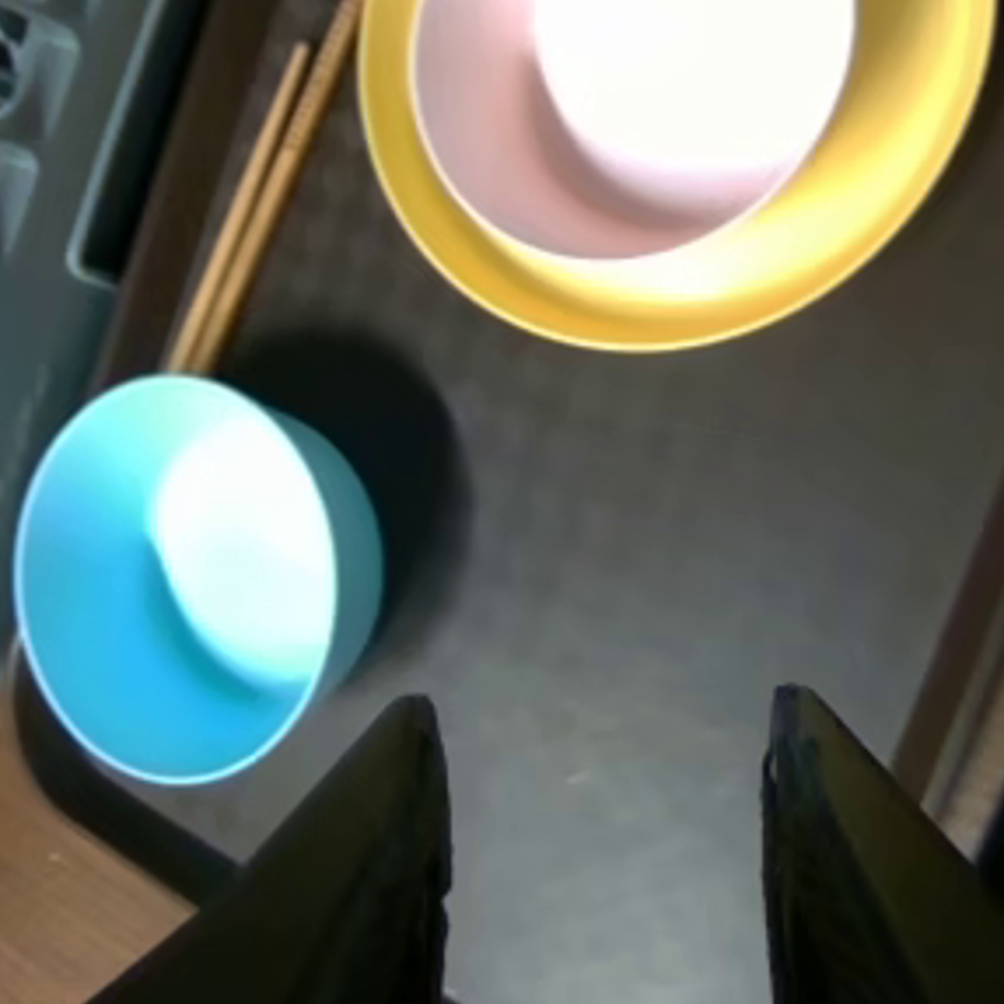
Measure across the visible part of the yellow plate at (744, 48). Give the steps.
Physical size ≈ 18.5 cm
Endpoints: (362, 48), (988, 48)
Apparent size = 988 − 362 = 626 px
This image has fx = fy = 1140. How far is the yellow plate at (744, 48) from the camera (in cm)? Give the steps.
Distance = focal length × physical size / apparent size = 1140 × 18.5 / 626 = 33.7 cm
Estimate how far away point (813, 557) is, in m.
0.312
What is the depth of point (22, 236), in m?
0.358
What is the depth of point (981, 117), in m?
0.303
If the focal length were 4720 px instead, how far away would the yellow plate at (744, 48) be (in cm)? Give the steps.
Distance = focal length × physical size / apparent size = 4720 × 18.5 / 626 = 139.5 cm
